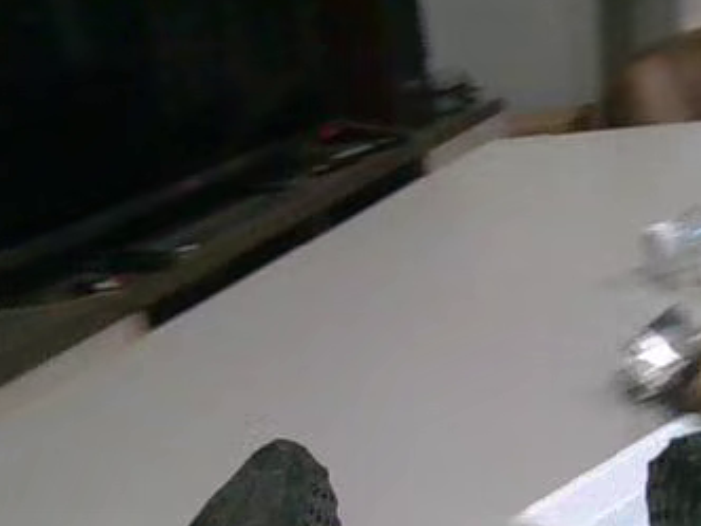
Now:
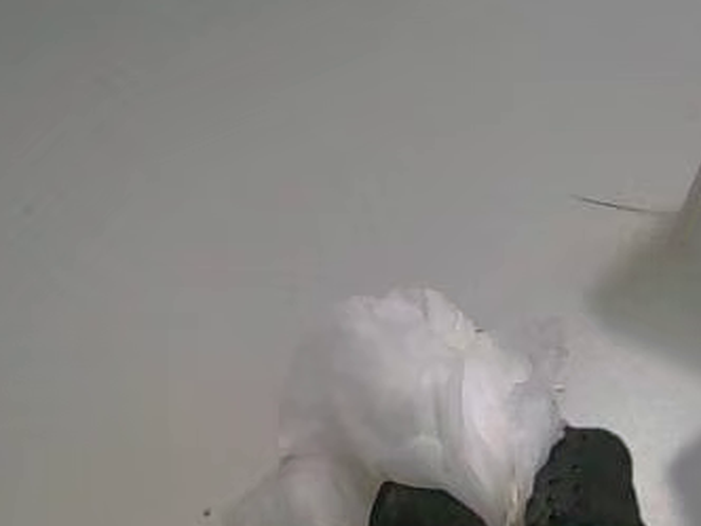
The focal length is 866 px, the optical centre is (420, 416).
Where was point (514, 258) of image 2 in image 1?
out of view
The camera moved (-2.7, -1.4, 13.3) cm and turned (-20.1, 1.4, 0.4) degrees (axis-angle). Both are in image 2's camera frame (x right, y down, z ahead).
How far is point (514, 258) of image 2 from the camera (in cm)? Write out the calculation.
In image 1: out of view, so can't triangulate
Depth ≈ 21.4 cm
